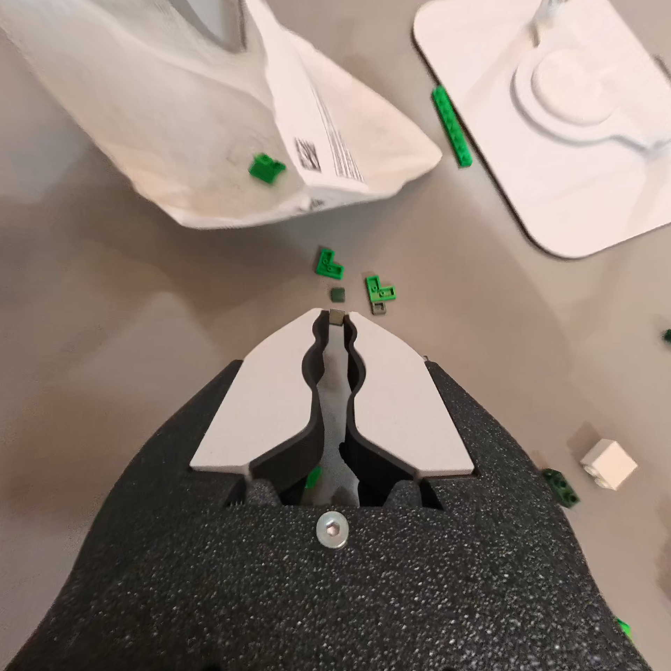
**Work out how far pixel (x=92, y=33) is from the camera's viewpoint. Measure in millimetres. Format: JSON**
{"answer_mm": 117}

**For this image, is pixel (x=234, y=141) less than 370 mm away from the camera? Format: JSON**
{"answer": true}

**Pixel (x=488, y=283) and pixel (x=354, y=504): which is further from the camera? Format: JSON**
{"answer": "pixel (x=488, y=283)"}

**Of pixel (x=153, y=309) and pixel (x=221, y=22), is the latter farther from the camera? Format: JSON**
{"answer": false}

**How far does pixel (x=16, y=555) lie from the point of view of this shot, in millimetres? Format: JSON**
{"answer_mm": 134}

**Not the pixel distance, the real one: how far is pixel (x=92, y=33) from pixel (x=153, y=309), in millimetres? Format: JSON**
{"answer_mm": 119}

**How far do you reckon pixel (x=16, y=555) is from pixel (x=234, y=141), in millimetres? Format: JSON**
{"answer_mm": 234}

